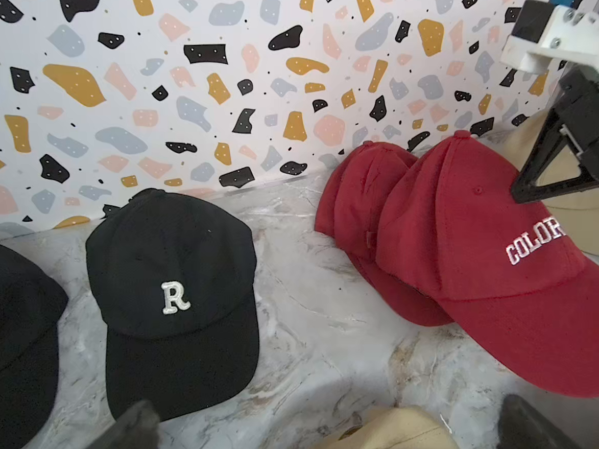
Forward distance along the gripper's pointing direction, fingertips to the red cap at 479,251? 18.9 cm.
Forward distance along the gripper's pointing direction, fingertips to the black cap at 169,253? 24.7 cm.
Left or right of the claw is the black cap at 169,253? Left.
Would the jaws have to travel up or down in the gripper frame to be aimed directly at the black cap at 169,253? Down.
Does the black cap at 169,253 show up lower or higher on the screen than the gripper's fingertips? Higher.
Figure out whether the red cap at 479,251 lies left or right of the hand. Right.
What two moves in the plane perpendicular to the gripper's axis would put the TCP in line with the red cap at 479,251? 13.3 cm to the right, then 6.5 cm down.
